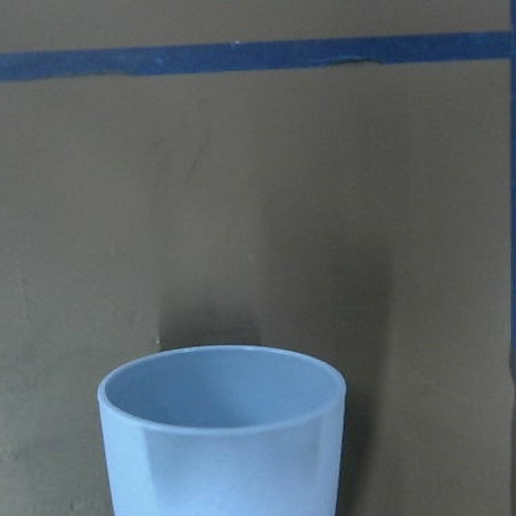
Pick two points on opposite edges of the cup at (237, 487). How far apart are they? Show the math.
Physical size: about 7.1 cm
Edge pixels: (110, 487), (336, 487)
Size in the image = 336 - 110 = 226 px
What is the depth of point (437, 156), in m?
0.23
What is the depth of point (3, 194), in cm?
22.2
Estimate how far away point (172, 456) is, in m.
0.17
